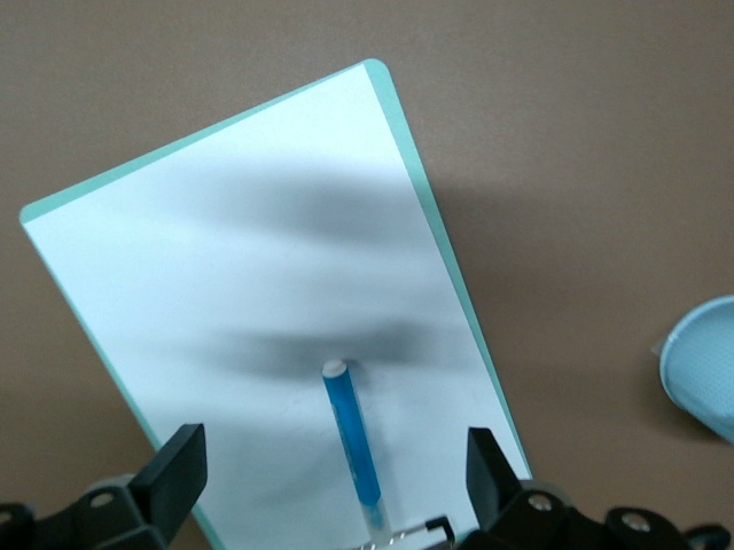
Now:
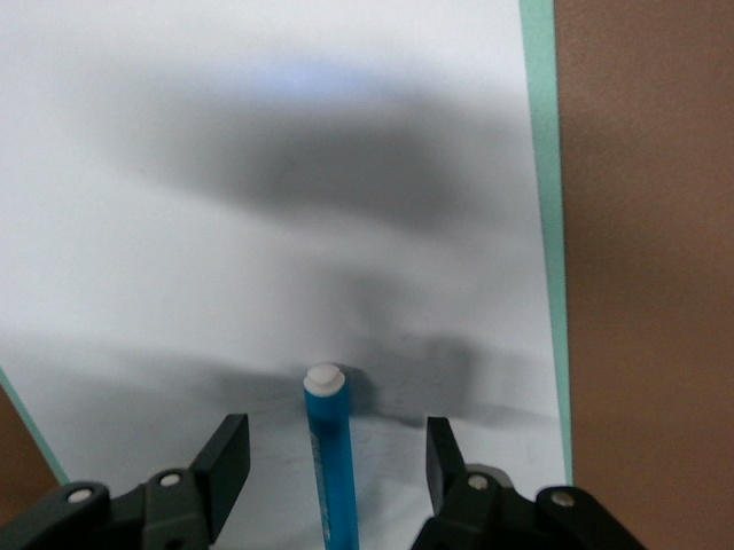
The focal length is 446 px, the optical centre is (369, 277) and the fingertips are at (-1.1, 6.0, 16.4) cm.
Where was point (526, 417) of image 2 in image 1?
[465, 369]
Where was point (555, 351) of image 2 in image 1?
[469, 322]
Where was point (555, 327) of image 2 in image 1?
[465, 307]
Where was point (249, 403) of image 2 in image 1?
[278, 378]
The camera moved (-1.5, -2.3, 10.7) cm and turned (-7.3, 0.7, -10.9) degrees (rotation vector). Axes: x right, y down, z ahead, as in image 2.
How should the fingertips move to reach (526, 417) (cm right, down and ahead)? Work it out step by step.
In image 1: (465, 369)
Lens distortion: small
With the camera's turn undone = (465, 369) rotated by (7.3, -0.7, 10.9) degrees = (444, 327)
Parallax in y = 327 - 417 = -90 px
Pixels from centre = 327 - 277 = 50 px
Depth = (focal length × move down - pixels from centre × move ahead) / parallax = (446 × (-2.3) - 50 × 10.7) / (-90) = (-1025.8 - 535) / (-90) = -1560.8 / (-90) = 17.3 cm
Right of the camera = (x - centre x) × depth / focal length = (526 - 369) × 17.3 / 446 = 6.1 cm
Down from the camera = (y - centre y) × depth / focal length = (417 - 277) × 17.3 / 446 = 5.4 cm
From the fingertips = (right, down, depth) - fingertips = (6.1, 5.4, 17.3) - (-1.1, 6.0, 16.4) = (7.2, -0.6, 0.9) cm
Between the fingers? no
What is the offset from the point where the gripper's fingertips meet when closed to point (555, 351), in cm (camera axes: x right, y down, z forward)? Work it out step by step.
In image 1: (469, 322)
Lens distortion: small
With the camera's turn undone = (469, 322) rotated by (7.3, -0.7, 10.9) degrees = (458, 283)
Parallax in x = 458 - 555 = -97 px
Pixels from centre = 458 - 369 = 89 px
Depth = (focal length × move right - pixels from centre × move ahead) / parallax = (446 × (-1.5) - 89 × 10.7) / (-97) = (-669 - 952.3) / (-97) = -1621.3 / (-97) = 16.7 cm
Right of the camera = (x - centre x) × depth / focal length = (555 - 369) × 16.7 / 446 = 7.0 cm
Down from the camera = (y - centre y) × depth / focal length = (351 - 277) × 16.7 / 446 = 2.8 cm
From the fingertips = (right, down, depth) - fingertips = (7.0, 2.8, 16.7) - (-1.1, 6.0, 16.4) = (8.1, -3.2, 0.3) cm
Between the fingers? no
